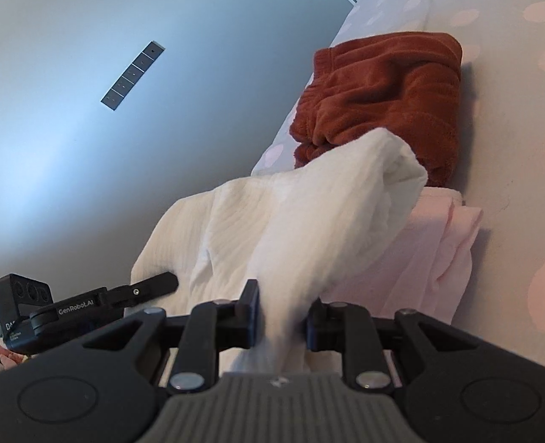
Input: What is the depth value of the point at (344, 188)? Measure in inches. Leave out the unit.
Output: 4.6
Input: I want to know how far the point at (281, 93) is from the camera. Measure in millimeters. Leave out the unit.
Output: 1792
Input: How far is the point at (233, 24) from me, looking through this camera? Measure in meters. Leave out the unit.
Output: 1.609
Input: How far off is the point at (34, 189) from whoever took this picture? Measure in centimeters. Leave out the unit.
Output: 117.2
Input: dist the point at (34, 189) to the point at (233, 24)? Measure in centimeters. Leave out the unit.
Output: 141.1
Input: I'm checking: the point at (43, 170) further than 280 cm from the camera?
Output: No.
